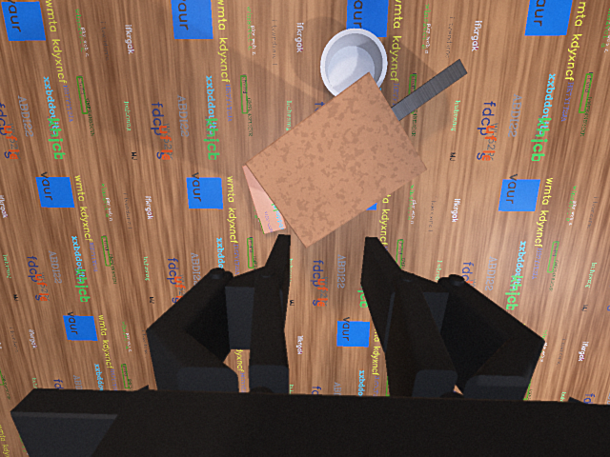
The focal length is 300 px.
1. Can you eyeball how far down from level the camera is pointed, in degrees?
77
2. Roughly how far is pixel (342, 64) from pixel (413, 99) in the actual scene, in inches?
3
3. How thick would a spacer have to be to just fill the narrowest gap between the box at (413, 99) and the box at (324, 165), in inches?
1
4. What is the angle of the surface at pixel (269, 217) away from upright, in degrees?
90
